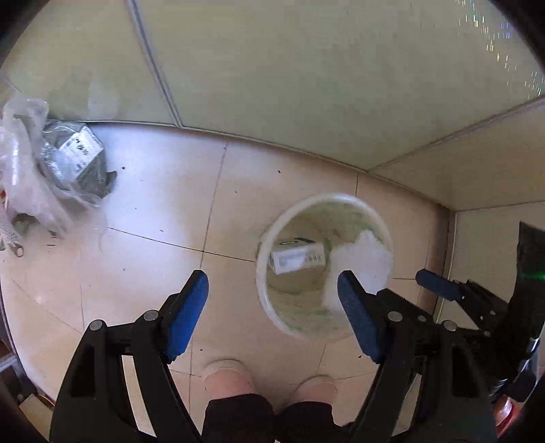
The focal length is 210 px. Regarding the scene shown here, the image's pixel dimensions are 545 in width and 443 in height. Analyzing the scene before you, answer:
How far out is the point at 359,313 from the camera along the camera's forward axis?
7.7 cm

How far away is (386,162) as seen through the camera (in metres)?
0.287

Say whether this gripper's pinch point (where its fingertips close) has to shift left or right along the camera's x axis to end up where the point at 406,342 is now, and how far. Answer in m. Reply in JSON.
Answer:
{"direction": "right", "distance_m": 0.047}

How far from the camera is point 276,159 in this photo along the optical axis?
0.357 meters

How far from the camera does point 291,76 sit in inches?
6.46

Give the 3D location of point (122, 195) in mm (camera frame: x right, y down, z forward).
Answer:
(-277, -46, 312)

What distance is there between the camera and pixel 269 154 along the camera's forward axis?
355 mm

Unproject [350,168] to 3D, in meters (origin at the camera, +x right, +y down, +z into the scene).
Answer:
(0.147, -0.098, 0.371)

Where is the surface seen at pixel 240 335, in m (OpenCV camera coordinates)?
(-0.060, 0.213, 0.343)

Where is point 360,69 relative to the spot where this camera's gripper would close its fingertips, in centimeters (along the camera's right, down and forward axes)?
(7.4, -16.1, 0.1)

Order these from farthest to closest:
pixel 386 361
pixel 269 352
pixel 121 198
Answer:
pixel 269 352 → pixel 121 198 → pixel 386 361

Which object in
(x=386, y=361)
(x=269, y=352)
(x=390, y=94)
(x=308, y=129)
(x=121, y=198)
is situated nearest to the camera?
(x=386, y=361)

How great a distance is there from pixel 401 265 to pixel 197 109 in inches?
18.76

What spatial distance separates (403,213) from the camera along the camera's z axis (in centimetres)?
39.2

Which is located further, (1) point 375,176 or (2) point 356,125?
(1) point 375,176

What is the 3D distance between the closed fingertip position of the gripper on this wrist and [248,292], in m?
0.237

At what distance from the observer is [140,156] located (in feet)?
1.052

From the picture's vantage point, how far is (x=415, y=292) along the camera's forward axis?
0.390 metres

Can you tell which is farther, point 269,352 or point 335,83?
point 269,352

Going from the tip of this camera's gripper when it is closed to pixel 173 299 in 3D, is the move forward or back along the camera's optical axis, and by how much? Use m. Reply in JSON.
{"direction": "back", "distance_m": 0.049}

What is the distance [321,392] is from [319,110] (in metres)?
0.532

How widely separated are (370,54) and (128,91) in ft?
0.951

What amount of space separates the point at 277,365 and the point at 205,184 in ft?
1.223

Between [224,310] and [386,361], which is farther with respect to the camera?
[224,310]

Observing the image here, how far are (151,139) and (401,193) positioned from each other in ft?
1.693

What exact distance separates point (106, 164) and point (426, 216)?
2.322 ft

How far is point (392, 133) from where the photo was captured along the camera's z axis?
0.209m
